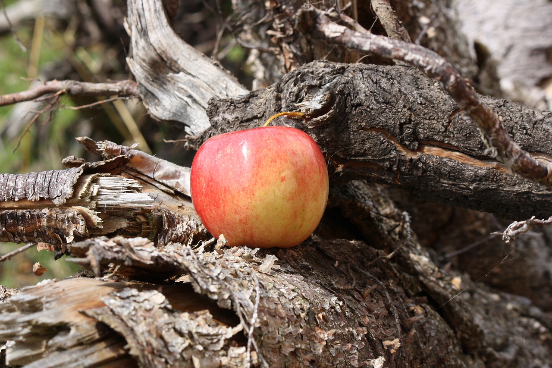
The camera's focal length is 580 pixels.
Could you tell me whether the apple at 260,186 would fit into a gap 30 mm wide?
A. Yes
B. No
B
The apple stem at 286,114 to the apple at 260,186, how far?
A. 32 mm
B. 49 mm
B
what depth is the apple at 260,186 at
A. 280 mm
B. 541 mm
C. 1047 mm
D. 2026 mm
A
What's the range from the camera to the thin twig at 35,119?
A. 394 mm
B. 862 mm
C. 1887 mm
A
